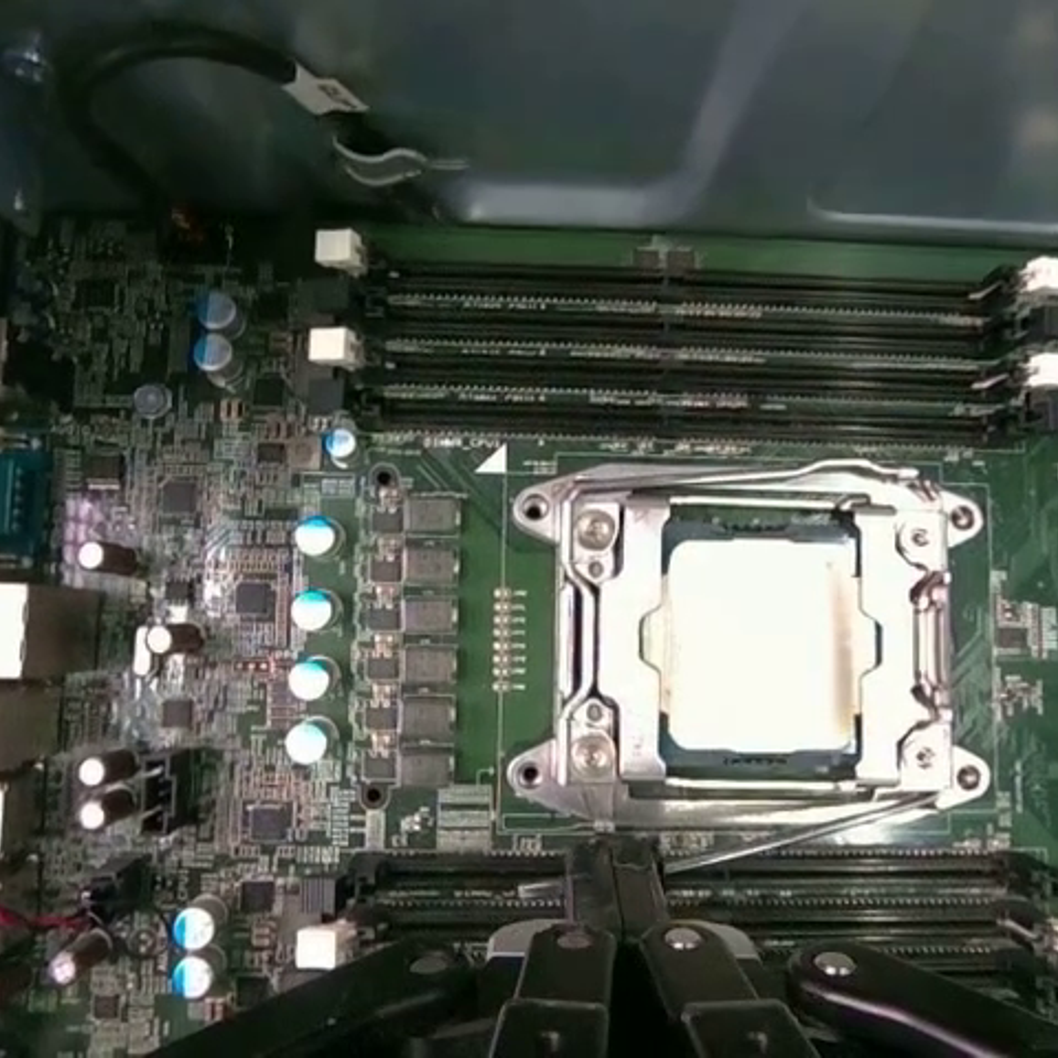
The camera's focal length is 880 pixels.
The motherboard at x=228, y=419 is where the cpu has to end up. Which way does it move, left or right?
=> left
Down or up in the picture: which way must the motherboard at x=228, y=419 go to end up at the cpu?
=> down
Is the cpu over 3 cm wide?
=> yes
